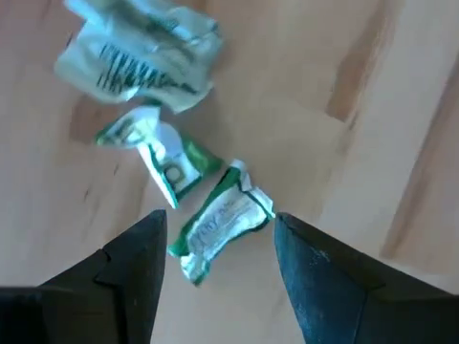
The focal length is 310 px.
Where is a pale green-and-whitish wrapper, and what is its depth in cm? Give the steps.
Location: (234, 214)
Edge pixels: (178, 256), (256, 187)
Size in pixels = √((256 - 178)² + (256 - 187)²) = 104 px
Physical size ≈ 4.7 cm
Depth = focal length · physical size / size in pixels = 310 · 4.7 / 104 = 14.0 cm
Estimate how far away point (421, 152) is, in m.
0.160
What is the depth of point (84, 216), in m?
0.135
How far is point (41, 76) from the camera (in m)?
0.128
